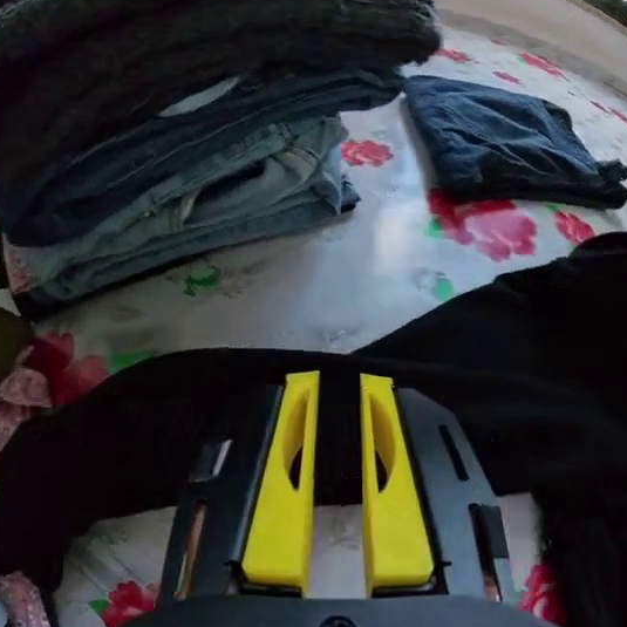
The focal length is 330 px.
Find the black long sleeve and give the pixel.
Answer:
(599, 390)

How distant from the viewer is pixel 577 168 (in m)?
0.395

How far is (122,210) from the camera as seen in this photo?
0.772 ft

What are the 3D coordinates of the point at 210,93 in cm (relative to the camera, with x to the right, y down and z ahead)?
(-7.0, -14.8, 19.3)

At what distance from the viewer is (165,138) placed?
0.210 metres

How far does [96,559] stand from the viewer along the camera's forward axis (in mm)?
188

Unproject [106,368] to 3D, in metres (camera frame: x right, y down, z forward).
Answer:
(-0.193, 0.043, 0.273)

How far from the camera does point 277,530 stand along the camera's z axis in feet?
0.205

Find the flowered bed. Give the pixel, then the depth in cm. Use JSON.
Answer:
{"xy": [342, 273], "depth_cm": 32.3}

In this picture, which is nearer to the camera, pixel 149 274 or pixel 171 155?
pixel 171 155

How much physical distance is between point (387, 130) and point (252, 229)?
0.301 m

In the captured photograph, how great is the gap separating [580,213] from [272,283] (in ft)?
1.559

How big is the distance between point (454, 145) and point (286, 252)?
25.7 centimetres

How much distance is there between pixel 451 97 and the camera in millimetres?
454

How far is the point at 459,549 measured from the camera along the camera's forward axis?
5.4 cm

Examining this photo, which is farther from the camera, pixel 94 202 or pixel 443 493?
pixel 94 202

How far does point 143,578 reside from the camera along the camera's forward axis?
0.183m

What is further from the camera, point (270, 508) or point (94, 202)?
point (94, 202)

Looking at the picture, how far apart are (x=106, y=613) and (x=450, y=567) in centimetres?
29.4
